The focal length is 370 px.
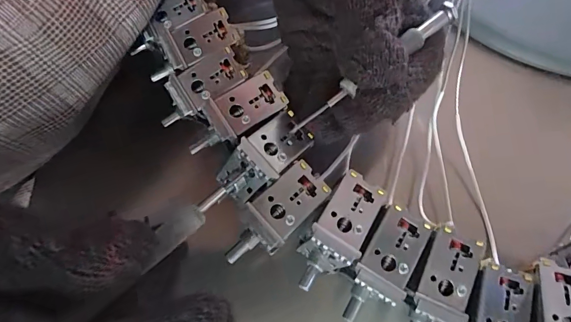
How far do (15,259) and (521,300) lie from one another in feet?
0.602

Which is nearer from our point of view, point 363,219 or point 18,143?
point 363,219

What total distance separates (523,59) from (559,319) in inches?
7.21

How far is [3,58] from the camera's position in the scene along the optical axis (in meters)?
0.156

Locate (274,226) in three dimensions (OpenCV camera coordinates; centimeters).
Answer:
(-0.4, 2.8, 16.5)

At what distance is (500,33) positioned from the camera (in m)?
0.256

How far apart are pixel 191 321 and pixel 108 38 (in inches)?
5.39

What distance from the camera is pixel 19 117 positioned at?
17.6 centimetres

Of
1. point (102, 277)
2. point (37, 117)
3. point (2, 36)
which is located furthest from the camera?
point (37, 117)

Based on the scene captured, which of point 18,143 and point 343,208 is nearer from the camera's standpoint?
point 343,208

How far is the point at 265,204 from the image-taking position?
16.8 centimetres

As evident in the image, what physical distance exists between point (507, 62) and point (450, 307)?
188mm

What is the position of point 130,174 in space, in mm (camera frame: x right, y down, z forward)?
(-117, 9, 296)

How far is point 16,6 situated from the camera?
0.147 m

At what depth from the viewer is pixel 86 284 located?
121mm

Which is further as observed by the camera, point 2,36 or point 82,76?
point 82,76

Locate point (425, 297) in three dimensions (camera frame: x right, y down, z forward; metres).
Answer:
(0.059, 0.057, 0.156)

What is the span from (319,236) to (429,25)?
116 millimetres

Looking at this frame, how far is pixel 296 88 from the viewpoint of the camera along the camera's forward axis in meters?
0.199

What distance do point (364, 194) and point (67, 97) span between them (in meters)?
0.148

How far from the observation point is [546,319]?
146 millimetres

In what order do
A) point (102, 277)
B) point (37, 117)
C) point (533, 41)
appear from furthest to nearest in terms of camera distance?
point (533, 41) > point (37, 117) > point (102, 277)

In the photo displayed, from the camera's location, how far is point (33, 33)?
15.6cm
